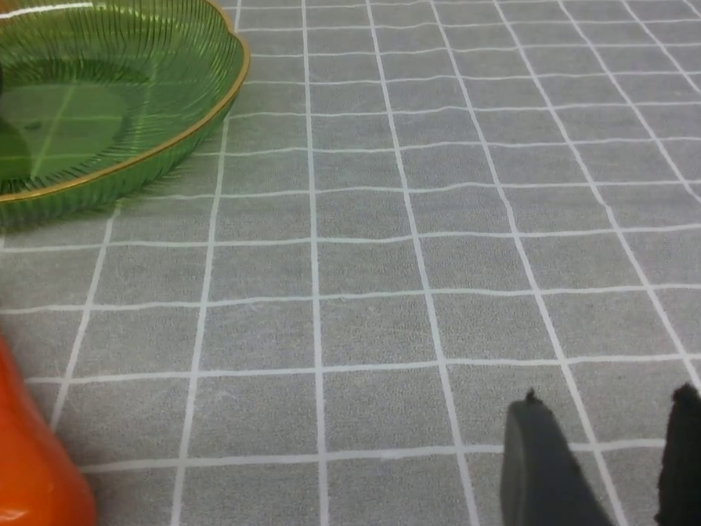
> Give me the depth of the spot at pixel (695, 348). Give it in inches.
It's about 11.4 inches away.
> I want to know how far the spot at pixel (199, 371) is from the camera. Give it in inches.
Somewhere near 10.9 inches.
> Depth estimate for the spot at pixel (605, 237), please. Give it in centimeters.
That's 34.3 centimeters.
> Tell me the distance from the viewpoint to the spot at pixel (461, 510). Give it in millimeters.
The spot at pixel (461, 510) sits about 233 millimeters away.
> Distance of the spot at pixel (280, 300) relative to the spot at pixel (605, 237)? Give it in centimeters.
15.8 centimeters
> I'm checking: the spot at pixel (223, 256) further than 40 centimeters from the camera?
no
